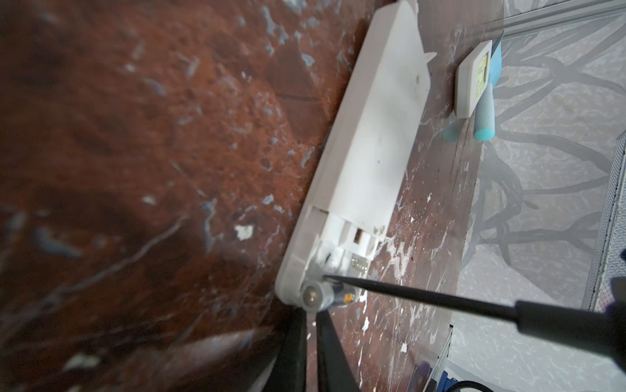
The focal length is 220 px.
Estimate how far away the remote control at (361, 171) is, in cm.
9.2
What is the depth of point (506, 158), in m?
0.542
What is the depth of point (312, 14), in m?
0.079
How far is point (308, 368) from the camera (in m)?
0.109
